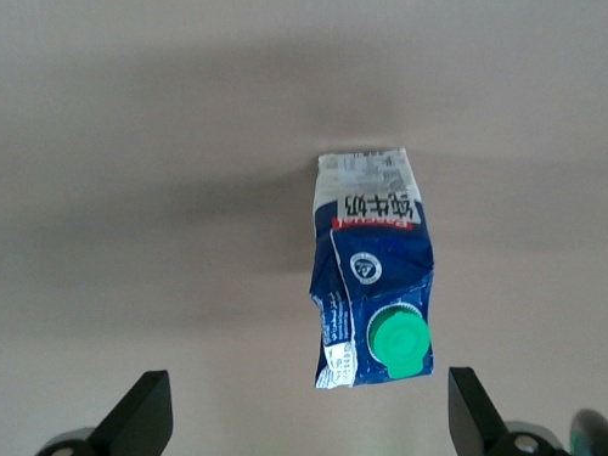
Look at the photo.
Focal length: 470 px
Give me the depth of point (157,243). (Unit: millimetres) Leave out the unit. 459
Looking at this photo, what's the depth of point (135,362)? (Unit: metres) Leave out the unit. 0.530
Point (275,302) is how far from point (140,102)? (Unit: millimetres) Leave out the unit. 224
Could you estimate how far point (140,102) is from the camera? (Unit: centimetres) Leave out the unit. 39.9
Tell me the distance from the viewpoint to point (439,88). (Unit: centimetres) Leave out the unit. 37.2
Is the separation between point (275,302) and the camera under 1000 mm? Yes.
